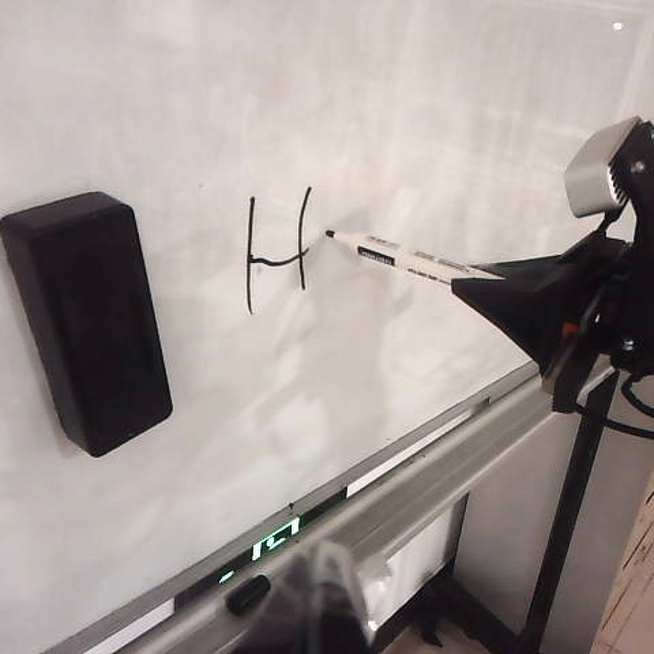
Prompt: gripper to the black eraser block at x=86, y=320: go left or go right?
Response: Left, no doubt.

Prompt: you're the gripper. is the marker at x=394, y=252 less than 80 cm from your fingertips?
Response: yes

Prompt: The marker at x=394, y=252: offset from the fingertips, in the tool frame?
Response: Move 2.2 cm right, 7.5 cm down and 31.8 cm forward.

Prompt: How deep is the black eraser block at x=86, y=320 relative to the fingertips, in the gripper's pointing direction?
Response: The black eraser block at x=86, y=320: 18.3 cm.

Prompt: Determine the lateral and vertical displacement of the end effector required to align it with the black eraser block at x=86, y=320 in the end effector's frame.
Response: Shift 12.2 cm left and 5.4 cm down.

